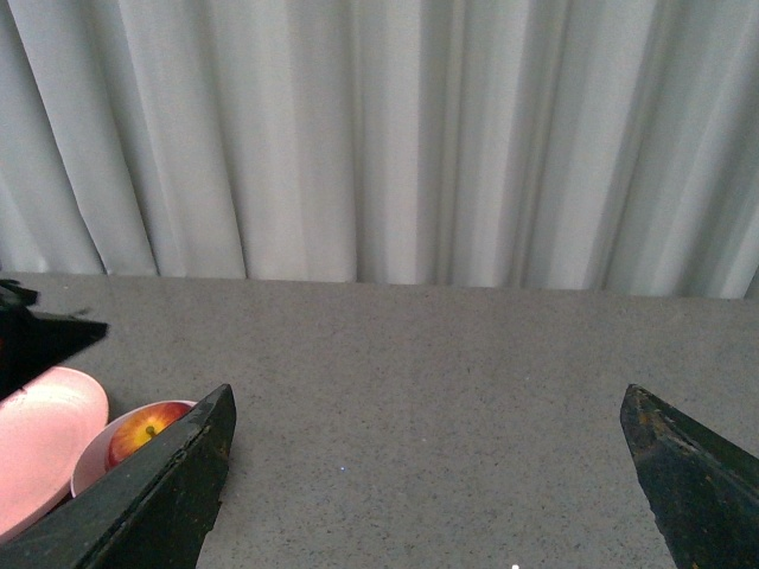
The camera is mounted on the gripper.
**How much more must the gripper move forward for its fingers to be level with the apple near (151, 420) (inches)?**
About 8.3 inches, forward only.

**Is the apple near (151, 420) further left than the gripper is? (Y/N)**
Y

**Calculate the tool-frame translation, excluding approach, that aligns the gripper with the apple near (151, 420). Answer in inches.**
The gripper should go 8.0 inches to the left and 8.8 inches down.

